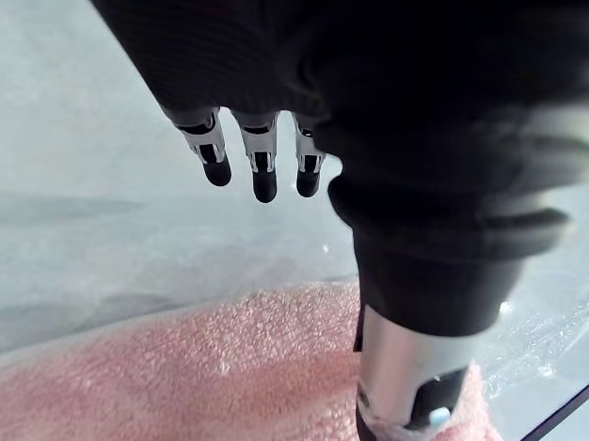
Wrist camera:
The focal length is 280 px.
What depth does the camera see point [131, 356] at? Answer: 0.167 m
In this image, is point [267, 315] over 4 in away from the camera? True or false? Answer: true
